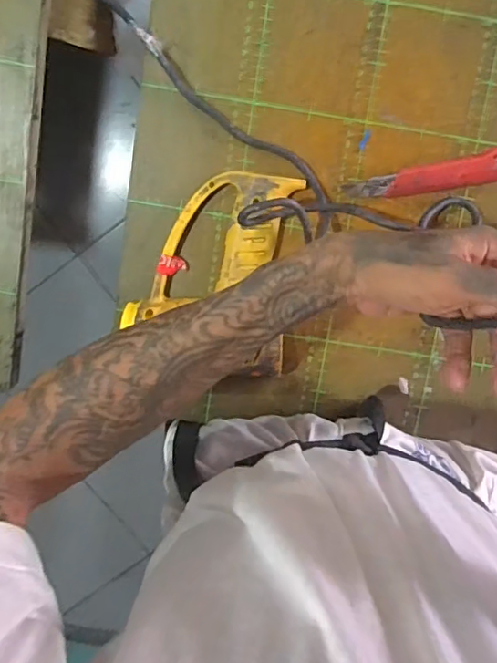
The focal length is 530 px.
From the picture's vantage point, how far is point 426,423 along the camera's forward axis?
0.530 metres

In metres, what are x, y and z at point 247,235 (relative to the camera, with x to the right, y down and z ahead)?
(0.001, -0.088, 0.463)

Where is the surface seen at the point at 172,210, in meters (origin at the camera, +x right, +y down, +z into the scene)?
(-0.067, -0.114, 0.478)

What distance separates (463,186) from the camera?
1.488 ft

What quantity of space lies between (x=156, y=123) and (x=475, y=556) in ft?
1.313

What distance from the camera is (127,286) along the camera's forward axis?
50.0 centimetres

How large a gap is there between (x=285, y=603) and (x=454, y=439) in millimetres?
315

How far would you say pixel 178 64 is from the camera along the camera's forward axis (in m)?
0.440

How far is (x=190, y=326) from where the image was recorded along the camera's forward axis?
0.327m

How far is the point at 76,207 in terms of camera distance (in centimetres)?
134.1

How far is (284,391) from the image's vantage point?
0.525 metres

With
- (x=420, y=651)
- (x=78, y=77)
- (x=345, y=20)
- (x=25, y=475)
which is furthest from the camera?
(x=78, y=77)

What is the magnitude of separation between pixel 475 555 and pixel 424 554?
0.044 m

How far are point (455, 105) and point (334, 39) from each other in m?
0.122

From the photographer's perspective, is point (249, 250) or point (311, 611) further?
point (249, 250)

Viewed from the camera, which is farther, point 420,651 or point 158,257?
point 158,257

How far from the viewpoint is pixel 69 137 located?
4.097 feet

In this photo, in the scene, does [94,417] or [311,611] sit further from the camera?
[94,417]

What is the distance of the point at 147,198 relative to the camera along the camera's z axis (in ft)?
1.567

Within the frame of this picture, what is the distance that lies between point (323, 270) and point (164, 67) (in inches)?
10.01

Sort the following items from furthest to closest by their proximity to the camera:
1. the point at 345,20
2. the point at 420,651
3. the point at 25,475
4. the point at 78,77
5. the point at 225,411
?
the point at 78,77 > the point at 225,411 > the point at 345,20 > the point at 25,475 > the point at 420,651

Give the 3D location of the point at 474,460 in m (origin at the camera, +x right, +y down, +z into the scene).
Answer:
(0.206, 0.110, 0.489)

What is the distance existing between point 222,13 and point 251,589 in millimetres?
427
